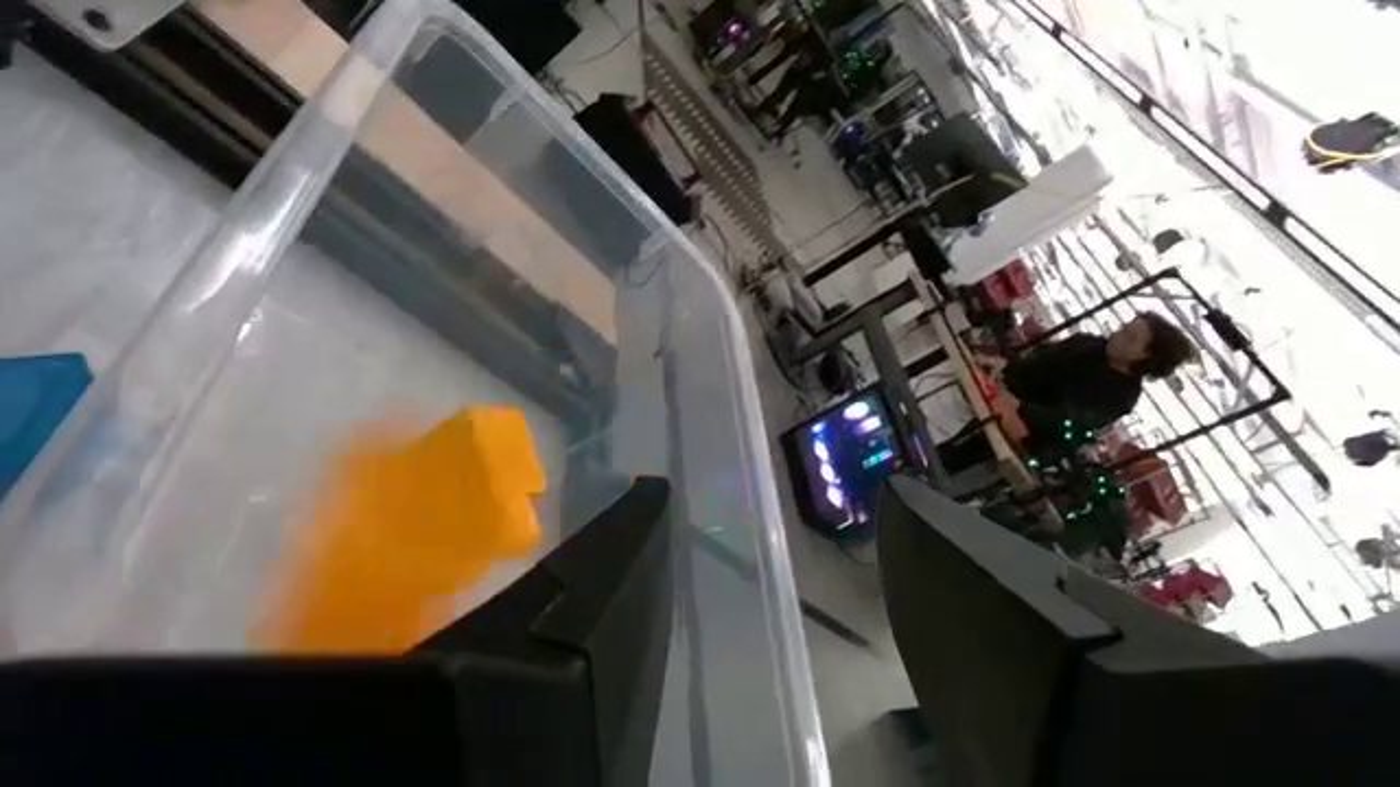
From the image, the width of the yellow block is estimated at 3.0 inches.
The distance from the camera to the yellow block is 11.2 inches.
